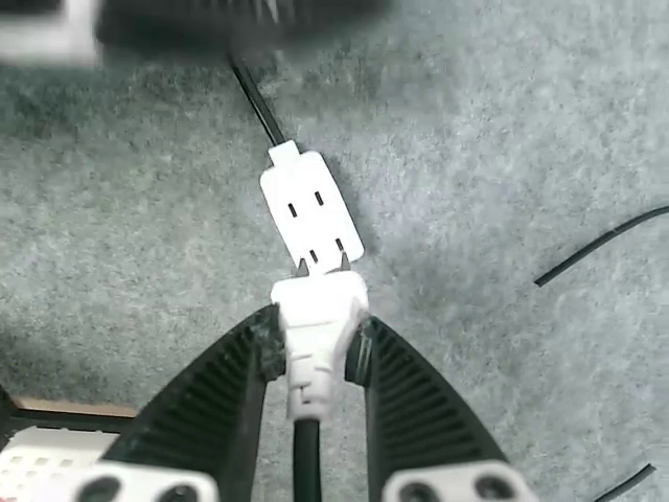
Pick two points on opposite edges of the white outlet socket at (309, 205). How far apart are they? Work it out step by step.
Actual size ≈ 2.9 cm
Edge pixels: (274, 222), (339, 192)
Size in pixels = sqrt((339 - 274)^2 + (222 - 192)^2) = 72 px
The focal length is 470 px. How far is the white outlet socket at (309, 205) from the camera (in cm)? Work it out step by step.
Distance = focal length * actual size / size in pixels = 470 * 2.9 / 72 = 18.9 cm
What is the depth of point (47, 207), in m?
0.198
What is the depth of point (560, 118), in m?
0.207
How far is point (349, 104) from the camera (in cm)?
19.7
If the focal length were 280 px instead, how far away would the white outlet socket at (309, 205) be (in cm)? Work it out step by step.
Distance = focal length * actual size / size in pixels = 280 * 2.9 / 72 = 11.3 cm
